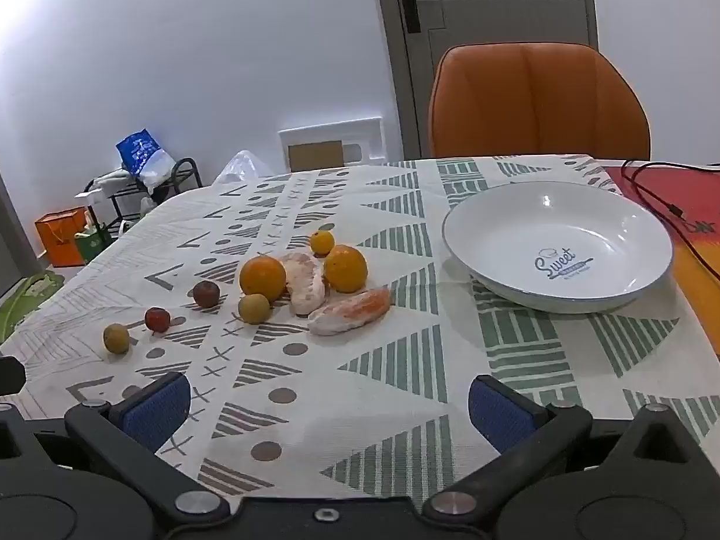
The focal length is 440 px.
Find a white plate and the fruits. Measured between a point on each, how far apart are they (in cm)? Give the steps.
White plate: pixel (557, 252), depth ≈ 36.0 cm
Fruits: pixel (303, 276), depth ≈ 38.8 cm
Difference across the image ≈ 23.2 cm
Depth difference = 38.8 - 36.0 = 2.8 cm
Distance = sqrt(difference across the image^2 + depth difference^2) = sqrt(23.2^2 + 2.8^2) = 23.4 cm
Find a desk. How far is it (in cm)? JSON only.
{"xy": [373, 372], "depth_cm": 29.0}
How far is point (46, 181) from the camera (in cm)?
230.3
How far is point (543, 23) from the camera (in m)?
1.39
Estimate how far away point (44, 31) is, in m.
1.77
